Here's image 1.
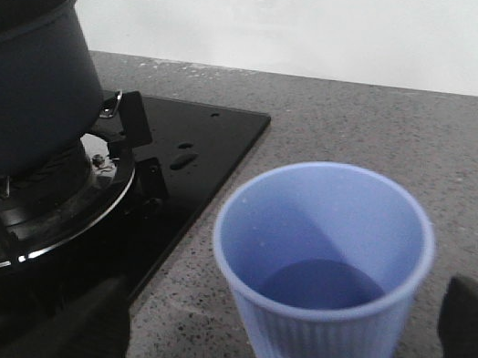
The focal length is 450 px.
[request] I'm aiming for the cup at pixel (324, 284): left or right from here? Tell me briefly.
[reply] The answer is right.
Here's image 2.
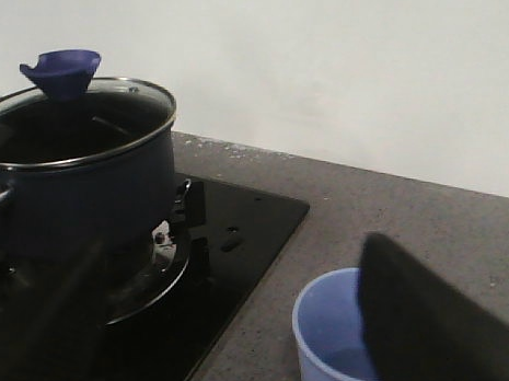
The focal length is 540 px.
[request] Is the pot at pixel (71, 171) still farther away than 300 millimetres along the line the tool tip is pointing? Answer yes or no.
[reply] no
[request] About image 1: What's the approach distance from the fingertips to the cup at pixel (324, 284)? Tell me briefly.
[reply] Looks like 95 millimetres.
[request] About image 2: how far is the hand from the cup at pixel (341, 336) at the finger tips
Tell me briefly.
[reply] 44 millimetres away.
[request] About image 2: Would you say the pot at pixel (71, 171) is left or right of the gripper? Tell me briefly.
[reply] That's left.
